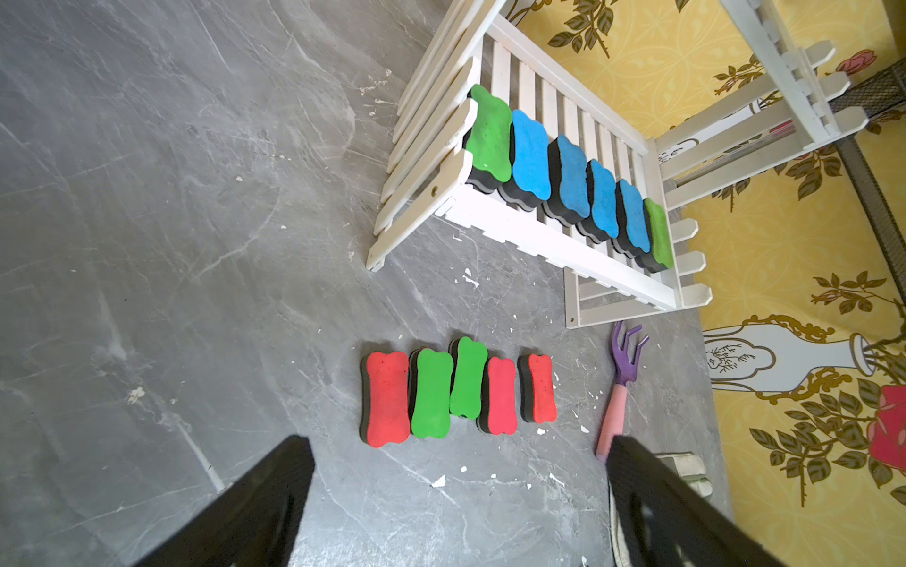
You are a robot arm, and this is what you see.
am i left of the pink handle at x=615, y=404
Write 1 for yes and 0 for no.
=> 1
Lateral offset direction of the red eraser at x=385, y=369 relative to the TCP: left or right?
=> Left, as far as I can tell.
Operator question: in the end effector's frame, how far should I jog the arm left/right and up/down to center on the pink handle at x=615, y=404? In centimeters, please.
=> The gripper should go 22 centimeters to the right and 26 centimeters down.
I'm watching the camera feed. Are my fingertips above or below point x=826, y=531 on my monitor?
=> The fingertips appear above point x=826, y=531 in the image.
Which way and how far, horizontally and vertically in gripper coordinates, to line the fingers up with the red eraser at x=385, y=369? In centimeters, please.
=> The sideways and vertical offset from the gripper's axis to the red eraser at x=385, y=369 is 6 centimeters to the left and 10 centimeters down.
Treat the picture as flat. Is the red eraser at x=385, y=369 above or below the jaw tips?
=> The red eraser at x=385, y=369 appears above the jaw tips in the picture.
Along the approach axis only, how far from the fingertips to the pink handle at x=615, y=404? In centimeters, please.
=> 25 centimeters along the approach axis.
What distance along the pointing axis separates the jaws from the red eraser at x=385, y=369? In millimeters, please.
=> Approximately 148 millimeters.
